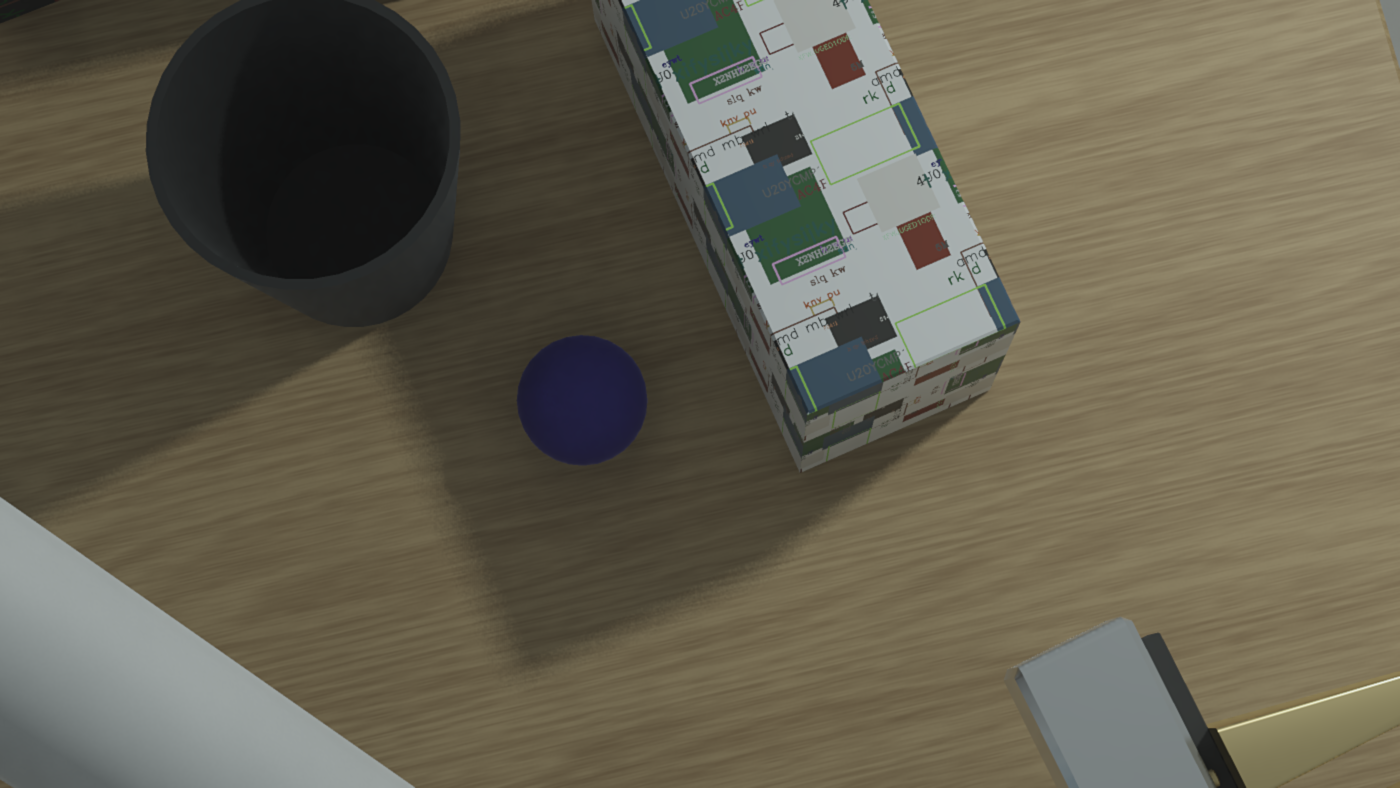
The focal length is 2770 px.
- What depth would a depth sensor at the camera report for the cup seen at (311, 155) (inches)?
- 34.6 inches or so.
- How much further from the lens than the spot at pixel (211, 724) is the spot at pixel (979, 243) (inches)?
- Estimated 6.7 inches.
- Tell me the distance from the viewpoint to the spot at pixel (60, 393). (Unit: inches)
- 34.2 inches or so.
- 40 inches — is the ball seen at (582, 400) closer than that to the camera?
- yep
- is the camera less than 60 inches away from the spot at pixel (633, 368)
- yep
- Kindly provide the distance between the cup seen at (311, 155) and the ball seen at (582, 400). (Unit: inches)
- roughly 5.1 inches
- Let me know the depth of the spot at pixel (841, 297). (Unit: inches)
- Estimated at 30.3 inches.
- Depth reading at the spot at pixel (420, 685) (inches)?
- Depth: 33.5 inches.
